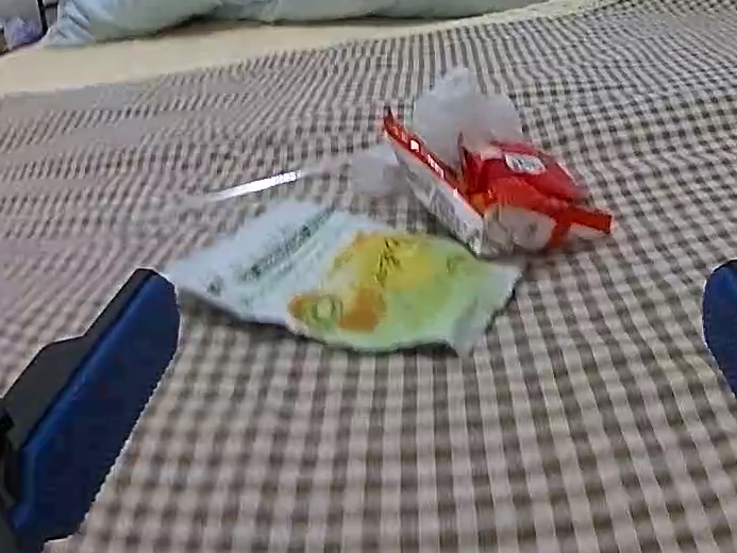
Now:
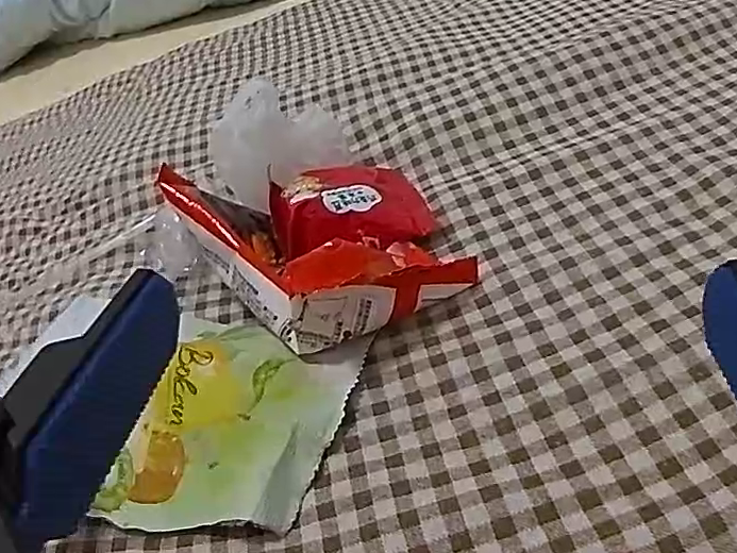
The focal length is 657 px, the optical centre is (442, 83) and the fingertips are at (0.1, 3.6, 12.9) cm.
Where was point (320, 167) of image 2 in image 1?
[501, 140]
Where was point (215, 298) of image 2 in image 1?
[403, 218]
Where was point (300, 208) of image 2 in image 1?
[486, 163]
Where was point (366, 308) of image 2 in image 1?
[532, 231]
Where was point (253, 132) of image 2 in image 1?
[454, 104]
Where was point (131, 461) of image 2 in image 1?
[341, 304]
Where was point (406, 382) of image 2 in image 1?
[554, 282]
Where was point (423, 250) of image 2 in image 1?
[573, 206]
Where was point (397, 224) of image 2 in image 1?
[555, 188]
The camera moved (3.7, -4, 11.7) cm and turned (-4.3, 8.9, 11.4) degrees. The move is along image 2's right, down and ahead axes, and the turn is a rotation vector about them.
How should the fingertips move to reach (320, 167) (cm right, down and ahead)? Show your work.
Match in image 1: (501, 140)
Lens distortion: small
Corrected for the turn = (501, 140) rotated by (4.3, -8.9, -11.4) degrees = (404, 88)
Parallax in x = 404 − 320 = 84 px
Pixels from centre = 404 − 442 = -38 px
Depth = (focal length × move right − pixels from centre × move ahead) / parallax = (657 × 3.7 − (-38) × 11.7) / 84 = (2430.9 − (-444.6)) / 84 = 2875.5 / 84 = 34.2 cm
Right of the camera ≈ -6.5 cm
Down from the camera ≈ 4.5 cm
Offset = (right, down, depth) − fingertips = (-6.5, 4.5, 34.2) − (0.1, 3.6, 12.9) = (-6.6, 0.9, 21.3) cm
Is that point where the fingertips would close? no
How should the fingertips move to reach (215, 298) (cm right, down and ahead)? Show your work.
Match in image 1: (403, 218)
Lens distortion: too large to triangulate
Depth by eye ≈ 29.5 cm
Right of the camera ≈ -11.1 cm
Down from the camera ≈ 10.5 cm
Offset = (right, down, depth) − fingertips = (-11.1, 10.5, 29.5) − (0.1, 3.6, 12.9) = (-11.2, 6.9, 16.6) cm
Is that point where the fingertips would close? no
